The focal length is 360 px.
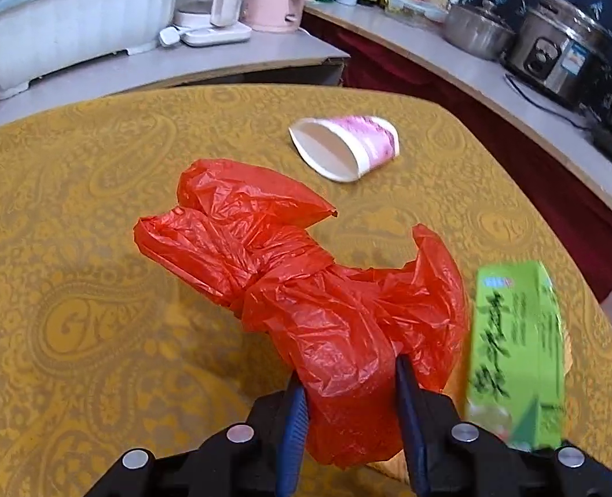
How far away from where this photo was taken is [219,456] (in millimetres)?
67

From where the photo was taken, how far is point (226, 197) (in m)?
0.147

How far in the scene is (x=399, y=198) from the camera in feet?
1.043

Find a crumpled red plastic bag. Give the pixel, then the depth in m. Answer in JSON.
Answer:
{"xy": [293, 273], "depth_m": 0.121}

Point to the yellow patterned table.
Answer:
[32, 303]

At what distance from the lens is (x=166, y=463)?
69 millimetres

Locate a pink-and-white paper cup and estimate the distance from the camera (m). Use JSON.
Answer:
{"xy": [344, 149], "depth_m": 0.299}

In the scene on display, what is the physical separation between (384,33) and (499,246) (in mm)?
596

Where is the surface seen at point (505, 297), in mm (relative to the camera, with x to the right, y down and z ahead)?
(112, 26, 177)

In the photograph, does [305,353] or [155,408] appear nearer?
[305,353]

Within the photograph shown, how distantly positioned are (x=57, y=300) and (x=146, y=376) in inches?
3.53

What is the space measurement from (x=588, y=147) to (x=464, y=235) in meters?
0.502

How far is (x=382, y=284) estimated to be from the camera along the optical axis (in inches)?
4.73

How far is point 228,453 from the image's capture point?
0.068 meters

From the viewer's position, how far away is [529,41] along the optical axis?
627 millimetres

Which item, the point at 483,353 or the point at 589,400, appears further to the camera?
the point at 589,400

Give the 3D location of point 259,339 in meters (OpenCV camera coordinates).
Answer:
(-0.029, 0.054, 0.210)

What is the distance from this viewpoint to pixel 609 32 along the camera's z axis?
588 millimetres

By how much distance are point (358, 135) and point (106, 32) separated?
0.505 metres

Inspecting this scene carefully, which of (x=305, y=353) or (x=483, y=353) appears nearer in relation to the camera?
(x=305, y=353)

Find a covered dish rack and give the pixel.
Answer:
[77,13]
